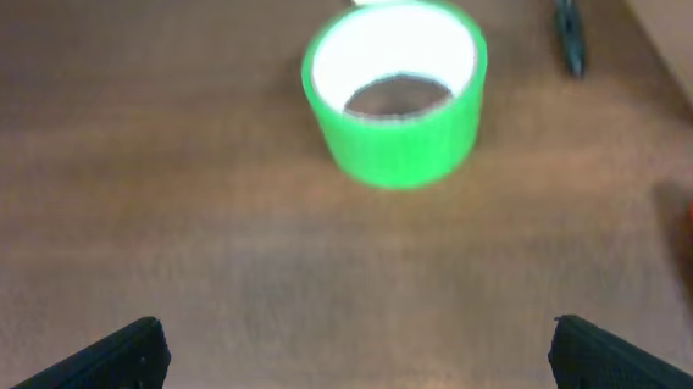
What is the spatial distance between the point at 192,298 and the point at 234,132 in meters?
0.10

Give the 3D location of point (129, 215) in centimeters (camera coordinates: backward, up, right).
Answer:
(-23.9, -1.2, -12.8)

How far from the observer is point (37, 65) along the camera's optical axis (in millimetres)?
332

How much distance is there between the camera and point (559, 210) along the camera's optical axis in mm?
188

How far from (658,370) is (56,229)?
0.29 meters

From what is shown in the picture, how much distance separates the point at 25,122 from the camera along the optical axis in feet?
0.98

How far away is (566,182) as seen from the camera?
7.66 inches

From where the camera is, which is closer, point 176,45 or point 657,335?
point 657,335

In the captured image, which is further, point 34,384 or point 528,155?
point 528,155

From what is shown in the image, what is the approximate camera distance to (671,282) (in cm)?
16.3

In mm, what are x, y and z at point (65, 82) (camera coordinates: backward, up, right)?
(-314, 87, -217)

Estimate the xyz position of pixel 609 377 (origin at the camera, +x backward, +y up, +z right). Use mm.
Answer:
(-72, -35, 50)

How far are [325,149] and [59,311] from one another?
16.8cm

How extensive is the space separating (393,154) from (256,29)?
7.08 inches

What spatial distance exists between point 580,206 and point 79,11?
1.393 feet

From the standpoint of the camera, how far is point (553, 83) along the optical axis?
0.738ft

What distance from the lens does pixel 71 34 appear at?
1.130ft

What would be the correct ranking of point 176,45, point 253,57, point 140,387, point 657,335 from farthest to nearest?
point 176,45
point 253,57
point 657,335
point 140,387

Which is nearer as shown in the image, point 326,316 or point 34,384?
point 34,384

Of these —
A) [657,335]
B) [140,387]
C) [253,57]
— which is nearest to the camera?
[140,387]

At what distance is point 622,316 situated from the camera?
0.529ft

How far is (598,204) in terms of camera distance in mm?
186

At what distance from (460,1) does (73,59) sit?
30.4cm
